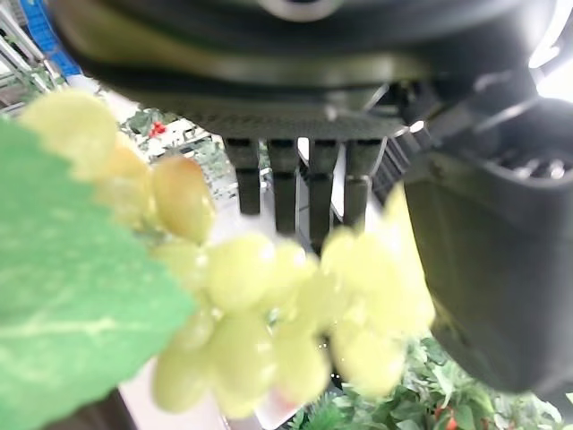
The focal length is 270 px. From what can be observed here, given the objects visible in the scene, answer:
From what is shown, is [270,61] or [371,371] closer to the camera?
[270,61]

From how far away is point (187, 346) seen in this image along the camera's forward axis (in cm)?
8.4

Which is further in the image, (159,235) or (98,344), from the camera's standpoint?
(159,235)

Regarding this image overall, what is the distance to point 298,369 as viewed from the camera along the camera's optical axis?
0.086 metres

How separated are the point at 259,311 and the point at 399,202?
0.056 meters

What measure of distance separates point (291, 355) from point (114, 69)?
86 millimetres

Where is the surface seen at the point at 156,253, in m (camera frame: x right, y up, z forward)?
(-0.042, -0.009, 0.079)

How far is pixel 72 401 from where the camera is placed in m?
0.058

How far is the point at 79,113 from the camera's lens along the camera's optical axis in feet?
0.221

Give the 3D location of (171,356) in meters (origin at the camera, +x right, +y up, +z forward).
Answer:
(-0.040, -0.042, 0.083)

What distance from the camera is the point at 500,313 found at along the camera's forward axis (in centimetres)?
6.7

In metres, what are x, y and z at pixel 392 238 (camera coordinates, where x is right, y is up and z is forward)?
(0.028, -0.005, 0.082)

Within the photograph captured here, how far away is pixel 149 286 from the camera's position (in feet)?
0.234

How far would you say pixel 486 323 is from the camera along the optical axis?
0.071 m

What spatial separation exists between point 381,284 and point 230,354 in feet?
0.169

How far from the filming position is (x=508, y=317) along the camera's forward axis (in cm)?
6.7

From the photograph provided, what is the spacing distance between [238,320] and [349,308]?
3.6cm

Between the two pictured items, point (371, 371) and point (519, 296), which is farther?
point (371, 371)

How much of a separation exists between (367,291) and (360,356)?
0.027m

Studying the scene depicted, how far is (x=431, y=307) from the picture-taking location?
8.3 centimetres

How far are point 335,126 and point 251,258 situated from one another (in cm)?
4.9
